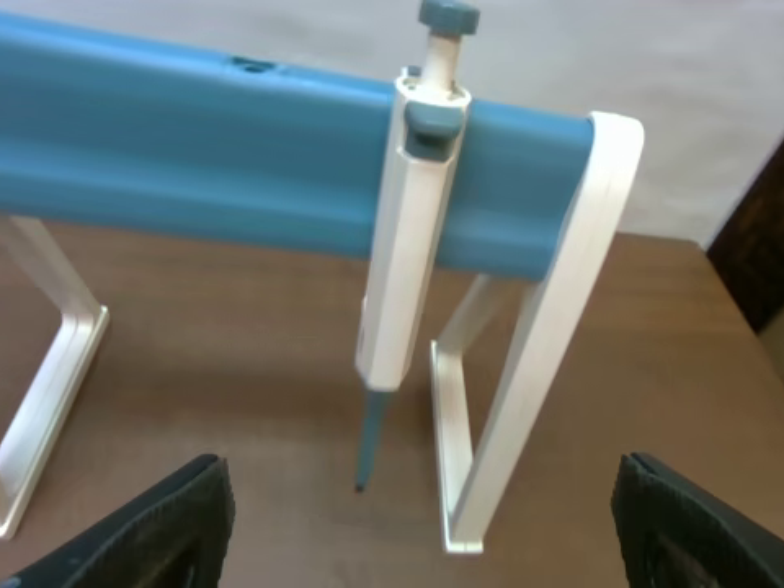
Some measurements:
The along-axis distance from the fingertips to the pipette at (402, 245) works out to 0.12 meters.
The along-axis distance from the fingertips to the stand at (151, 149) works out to 0.12 meters.
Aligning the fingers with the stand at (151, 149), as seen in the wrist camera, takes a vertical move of 0.03 meters up.
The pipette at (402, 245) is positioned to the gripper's left.
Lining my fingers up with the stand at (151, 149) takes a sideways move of 0.10 meters to the left.
